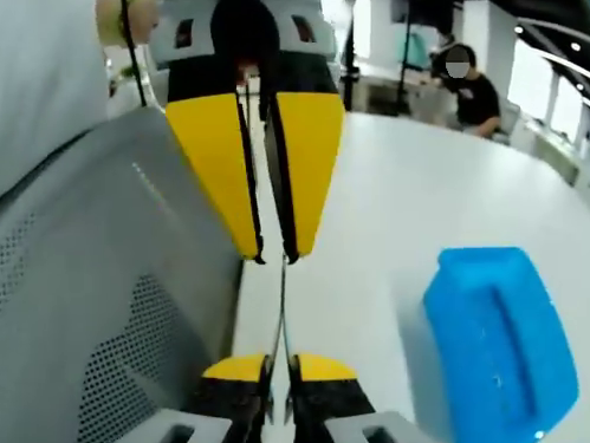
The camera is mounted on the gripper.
**Which is closest to the camera between pixel (364,142) and pixel (401,346)?**
pixel (401,346)

**For this image, determine the depth of pixel (348,131). Answer in millimetres.**
505 mm

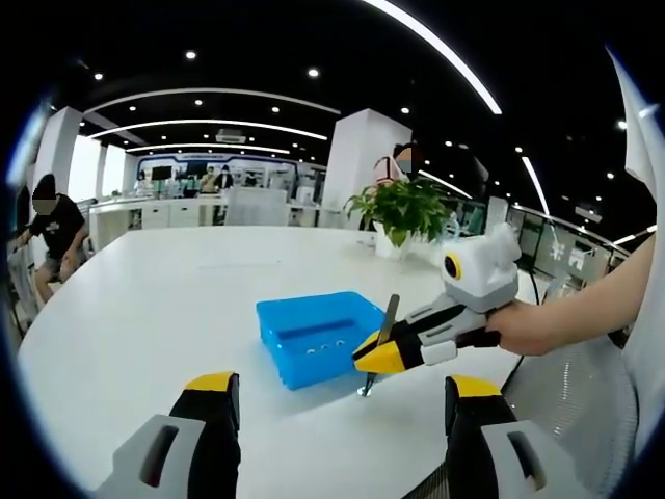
**Which is closest to the camera between the white pillar at (358,167) and the leafy potted plant at (404,208)?**
the leafy potted plant

**For this image, determine the depth of pixel (375,257). Answer in millimetres.**
821 mm

